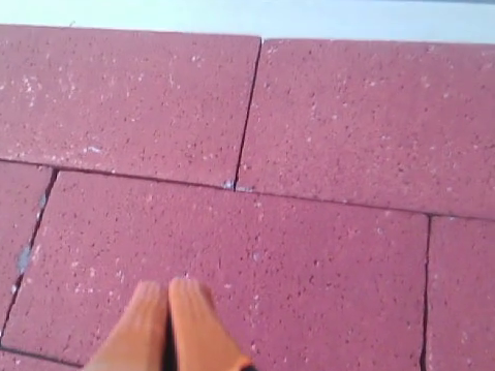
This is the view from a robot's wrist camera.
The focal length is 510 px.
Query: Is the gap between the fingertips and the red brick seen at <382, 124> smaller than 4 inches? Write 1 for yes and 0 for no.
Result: 0
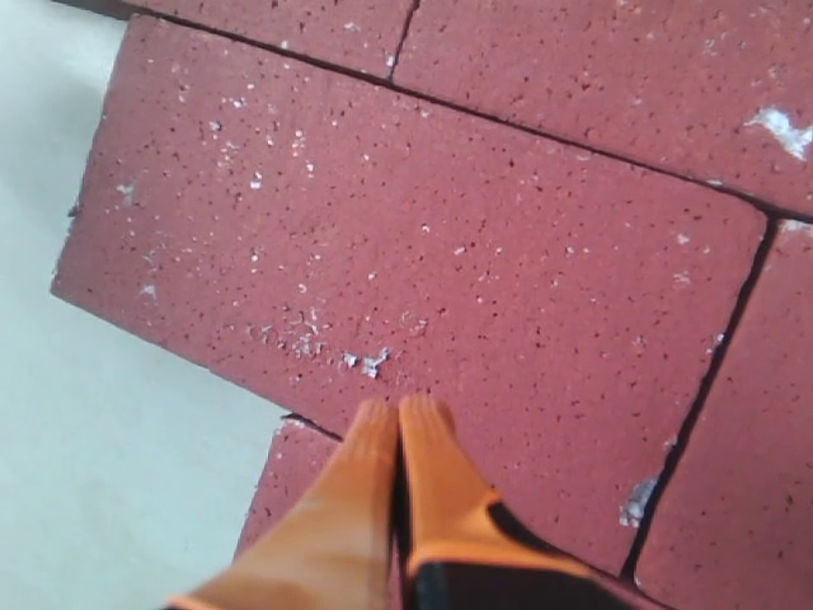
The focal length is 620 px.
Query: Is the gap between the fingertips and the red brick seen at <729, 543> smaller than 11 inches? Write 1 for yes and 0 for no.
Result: 1
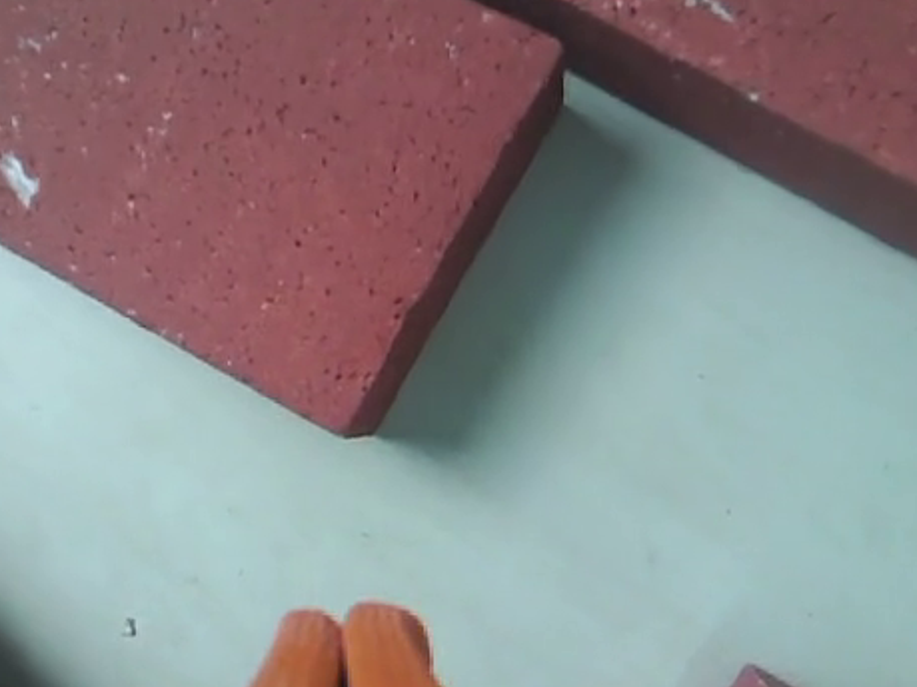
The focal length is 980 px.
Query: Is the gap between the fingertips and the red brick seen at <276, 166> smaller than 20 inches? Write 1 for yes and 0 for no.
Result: 1
